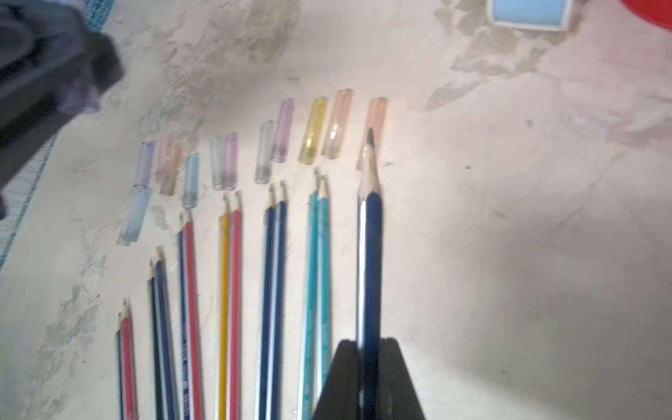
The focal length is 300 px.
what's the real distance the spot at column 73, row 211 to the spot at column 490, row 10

496 mm

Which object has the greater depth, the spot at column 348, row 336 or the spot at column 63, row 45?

the spot at column 348, row 336

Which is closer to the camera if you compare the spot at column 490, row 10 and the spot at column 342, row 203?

the spot at column 490, row 10

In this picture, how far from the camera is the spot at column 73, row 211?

413 mm

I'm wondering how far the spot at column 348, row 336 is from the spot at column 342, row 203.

78 mm

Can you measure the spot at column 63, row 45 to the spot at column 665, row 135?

242 mm

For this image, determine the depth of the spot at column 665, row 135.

122 mm

